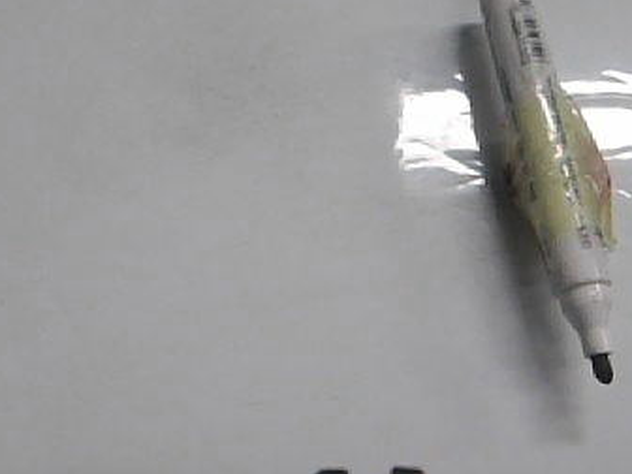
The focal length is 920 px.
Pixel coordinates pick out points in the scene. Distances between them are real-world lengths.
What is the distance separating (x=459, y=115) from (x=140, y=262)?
10.6 centimetres

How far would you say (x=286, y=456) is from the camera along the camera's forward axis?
24.7 centimetres

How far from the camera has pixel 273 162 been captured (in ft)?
0.918

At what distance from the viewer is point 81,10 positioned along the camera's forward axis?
11.77 inches

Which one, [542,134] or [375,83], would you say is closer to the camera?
[542,134]

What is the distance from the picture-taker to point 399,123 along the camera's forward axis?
28.4 centimetres

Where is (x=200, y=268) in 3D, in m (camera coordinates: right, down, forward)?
(-0.033, 0.009, 0.268)

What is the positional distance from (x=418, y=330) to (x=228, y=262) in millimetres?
58

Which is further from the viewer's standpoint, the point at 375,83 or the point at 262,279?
the point at 375,83

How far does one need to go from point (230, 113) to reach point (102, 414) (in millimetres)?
97

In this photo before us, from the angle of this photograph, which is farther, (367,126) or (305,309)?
(367,126)

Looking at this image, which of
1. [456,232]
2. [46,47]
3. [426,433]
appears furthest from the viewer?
[46,47]

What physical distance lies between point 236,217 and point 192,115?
1.41 inches

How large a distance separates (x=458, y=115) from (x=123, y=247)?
4.24 inches

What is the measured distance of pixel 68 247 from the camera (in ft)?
0.887

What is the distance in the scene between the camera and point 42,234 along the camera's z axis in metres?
0.272

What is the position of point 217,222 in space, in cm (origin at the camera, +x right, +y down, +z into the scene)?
(-2.9, -0.4, 27.3)

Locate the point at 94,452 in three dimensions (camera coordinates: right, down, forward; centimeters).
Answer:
(-5.8, 5.7, 24.9)

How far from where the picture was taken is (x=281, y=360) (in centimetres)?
25.7

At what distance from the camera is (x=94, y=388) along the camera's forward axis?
25.5 cm

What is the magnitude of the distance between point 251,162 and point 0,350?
0.288 feet

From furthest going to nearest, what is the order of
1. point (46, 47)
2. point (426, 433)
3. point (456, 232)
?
1. point (46, 47)
2. point (456, 232)
3. point (426, 433)

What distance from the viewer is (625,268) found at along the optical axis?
26.6 cm
